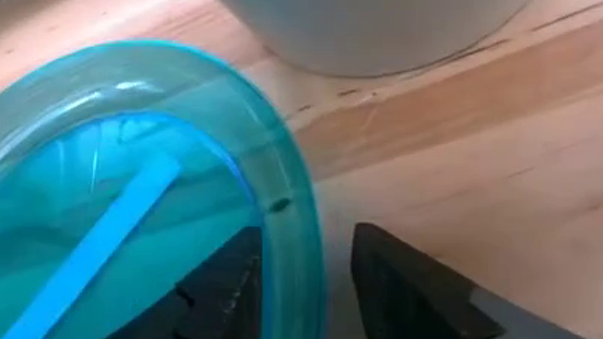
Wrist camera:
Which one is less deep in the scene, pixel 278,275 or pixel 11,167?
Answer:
pixel 278,275
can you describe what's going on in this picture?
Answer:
a see-through teal container with a bright blue strip-like shape in it sits on the left, and part of a pale, rounded object shows at the top. two dark gripper fingers reach in from the bottom, near the container's rim. everything is on a light wooden surface and the image is a bit blurry.
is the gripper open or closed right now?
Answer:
it's open
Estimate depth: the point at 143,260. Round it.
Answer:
14 cm
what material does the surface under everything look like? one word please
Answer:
wood
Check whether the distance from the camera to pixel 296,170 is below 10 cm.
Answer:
no
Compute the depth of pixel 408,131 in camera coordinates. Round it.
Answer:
12 cm
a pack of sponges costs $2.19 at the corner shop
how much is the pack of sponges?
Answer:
$2.19
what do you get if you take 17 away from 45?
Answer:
45 minus 17 is 28.
